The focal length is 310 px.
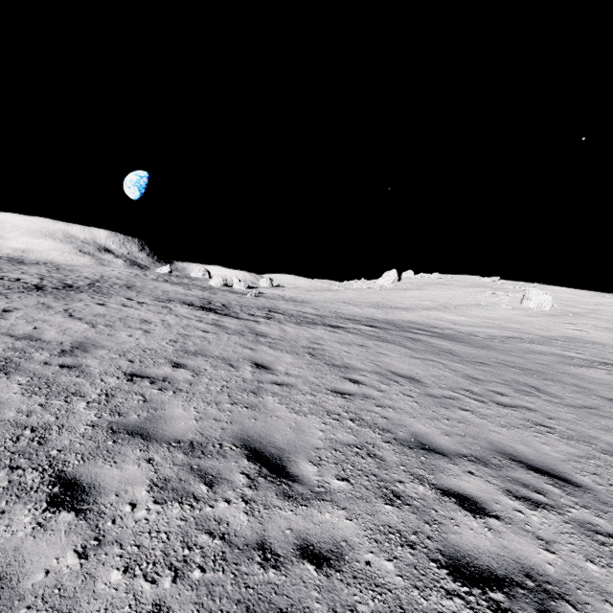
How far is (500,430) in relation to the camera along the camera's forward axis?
5820 millimetres

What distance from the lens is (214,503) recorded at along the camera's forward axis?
296 cm

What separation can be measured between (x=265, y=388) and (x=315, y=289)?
4846 centimetres

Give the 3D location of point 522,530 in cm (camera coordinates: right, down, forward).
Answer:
(227, 235, 322)

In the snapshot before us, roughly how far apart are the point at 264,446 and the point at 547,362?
1517cm

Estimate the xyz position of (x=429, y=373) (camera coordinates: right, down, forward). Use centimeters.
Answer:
(379, 205, 943)

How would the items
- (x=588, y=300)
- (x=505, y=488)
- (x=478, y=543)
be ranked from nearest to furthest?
1. (x=478, y=543)
2. (x=505, y=488)
3. (x=588, y=300)

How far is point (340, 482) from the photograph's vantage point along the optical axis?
141 inches

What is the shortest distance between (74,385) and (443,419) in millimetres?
6656

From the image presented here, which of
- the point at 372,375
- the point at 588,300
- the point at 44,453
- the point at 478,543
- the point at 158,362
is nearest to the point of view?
the point at 478,543

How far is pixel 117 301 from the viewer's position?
15.6 m

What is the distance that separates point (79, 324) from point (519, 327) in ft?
101

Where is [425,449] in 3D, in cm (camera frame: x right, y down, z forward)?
(181, 217, 465)

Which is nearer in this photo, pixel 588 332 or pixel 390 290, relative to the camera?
pixel 588 332

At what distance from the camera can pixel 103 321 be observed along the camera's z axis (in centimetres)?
1028

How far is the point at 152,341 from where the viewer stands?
8.57m

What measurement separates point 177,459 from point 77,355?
458 cm

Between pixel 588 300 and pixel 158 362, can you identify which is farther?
pixel 588 300

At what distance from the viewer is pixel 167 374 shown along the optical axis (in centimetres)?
616

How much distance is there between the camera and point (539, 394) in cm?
873

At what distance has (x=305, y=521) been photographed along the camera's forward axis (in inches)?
114

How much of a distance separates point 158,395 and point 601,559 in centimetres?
587

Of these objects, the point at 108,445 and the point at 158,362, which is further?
the point at 158,362
